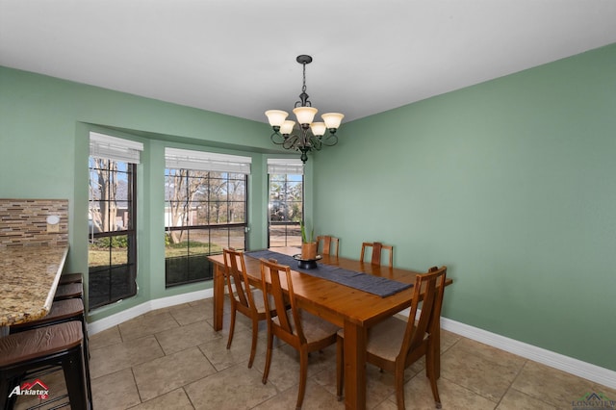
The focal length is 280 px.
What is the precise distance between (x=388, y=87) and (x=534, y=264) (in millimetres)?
2079

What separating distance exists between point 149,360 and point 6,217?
1.69 metres

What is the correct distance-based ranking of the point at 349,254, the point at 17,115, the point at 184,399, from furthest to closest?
the point at 349,254 → the point at 17,115 → the point at 184,399

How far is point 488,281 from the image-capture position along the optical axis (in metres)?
2.64

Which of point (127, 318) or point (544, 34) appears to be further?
point (127, 318)

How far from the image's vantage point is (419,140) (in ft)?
10.4

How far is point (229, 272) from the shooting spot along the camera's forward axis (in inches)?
97.7

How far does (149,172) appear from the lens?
3373 mm

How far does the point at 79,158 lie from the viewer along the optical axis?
8.69ft

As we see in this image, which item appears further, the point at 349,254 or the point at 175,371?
the point at 349,254

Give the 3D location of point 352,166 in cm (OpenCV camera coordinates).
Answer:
(63, -54, 390)

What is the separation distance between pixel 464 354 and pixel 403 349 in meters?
1.26

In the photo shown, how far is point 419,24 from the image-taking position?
5.98 ft

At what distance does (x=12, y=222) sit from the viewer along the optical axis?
2.33 metres

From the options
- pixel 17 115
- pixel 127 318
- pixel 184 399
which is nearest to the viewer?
pixel 184 399

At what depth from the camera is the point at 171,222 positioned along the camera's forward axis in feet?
11.9

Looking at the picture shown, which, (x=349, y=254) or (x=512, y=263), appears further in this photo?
(x=349, y=254)

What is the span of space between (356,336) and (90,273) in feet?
9.42

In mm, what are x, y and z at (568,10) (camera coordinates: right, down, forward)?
(1580, -1183, 1683)

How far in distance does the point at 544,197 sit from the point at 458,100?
1.22 metres

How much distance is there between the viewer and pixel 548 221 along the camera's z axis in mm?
2314

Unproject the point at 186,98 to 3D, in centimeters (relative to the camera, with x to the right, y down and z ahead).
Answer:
(-135, -118, 307)

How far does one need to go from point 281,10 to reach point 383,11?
0.62 m
